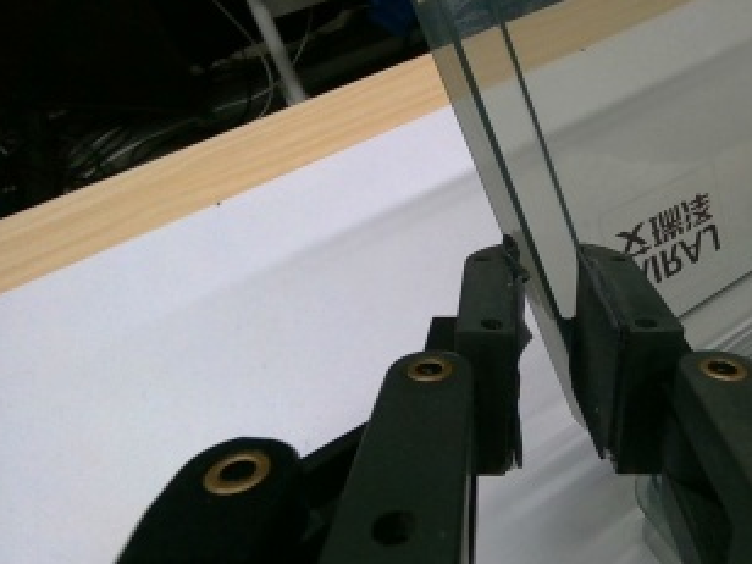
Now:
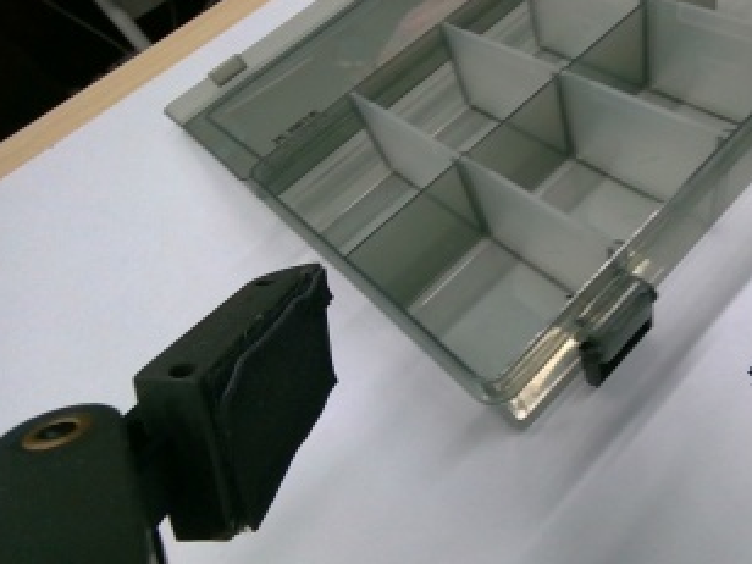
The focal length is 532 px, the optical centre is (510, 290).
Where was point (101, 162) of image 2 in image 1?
[283, 249]
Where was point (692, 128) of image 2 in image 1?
out of view
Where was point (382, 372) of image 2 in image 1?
out of view
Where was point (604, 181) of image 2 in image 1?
out of view
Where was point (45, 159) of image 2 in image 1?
[208, 221]
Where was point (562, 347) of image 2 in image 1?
out of view
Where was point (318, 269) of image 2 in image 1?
on the gripper
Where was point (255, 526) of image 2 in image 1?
on the gripper
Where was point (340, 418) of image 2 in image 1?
out of view
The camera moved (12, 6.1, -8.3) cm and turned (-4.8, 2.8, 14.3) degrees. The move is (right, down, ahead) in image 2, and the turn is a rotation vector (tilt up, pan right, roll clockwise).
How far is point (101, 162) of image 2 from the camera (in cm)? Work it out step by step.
Same point in image 1: (283, 249)
Lens distortion: small
Without the rotation = (283, 249) rotated by (4.8, -2.8, -14.3) degrees = (242, 265)
Disparity in x = 242 - 101 = 141 px
Pixels from centre = 242 - 510 = -268 px
Depth = (focal length * move right - pixels from centre * move ahead) / disparity = (532 * 12 - (-268) * (-8.3)) / 141 = (6384 - 2224.4) / 141 = 4159.6 / 141 = 29.5 cm
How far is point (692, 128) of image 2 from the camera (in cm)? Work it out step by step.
Same point in image 1: out of view, so can't triangulate
Depth by eye: about 15.4 cm
